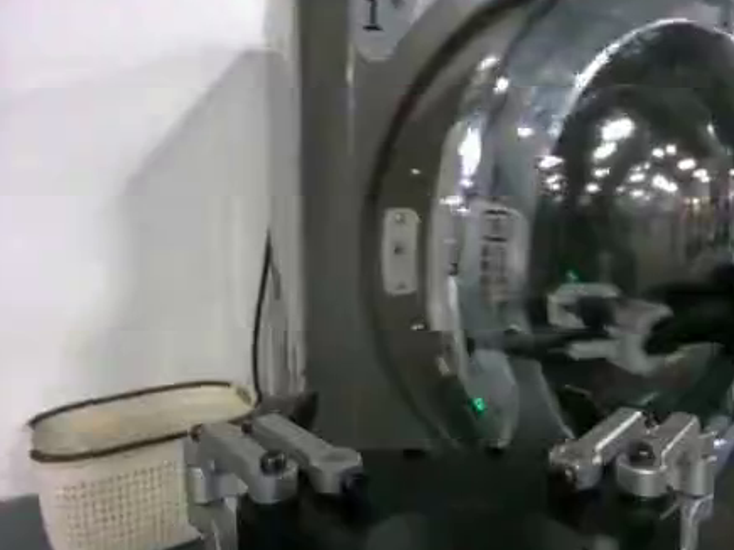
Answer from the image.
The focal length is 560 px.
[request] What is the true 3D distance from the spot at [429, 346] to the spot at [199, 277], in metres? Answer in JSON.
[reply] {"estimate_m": 0.827}
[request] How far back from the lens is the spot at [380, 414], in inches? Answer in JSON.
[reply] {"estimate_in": 22.7}
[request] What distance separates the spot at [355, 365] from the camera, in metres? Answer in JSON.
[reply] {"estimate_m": 0.568}
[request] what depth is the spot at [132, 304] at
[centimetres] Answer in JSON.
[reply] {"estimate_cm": 126.0}
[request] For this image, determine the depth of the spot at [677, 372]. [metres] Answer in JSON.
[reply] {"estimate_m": 0.605}
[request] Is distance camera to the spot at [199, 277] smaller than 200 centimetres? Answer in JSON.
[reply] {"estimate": true}
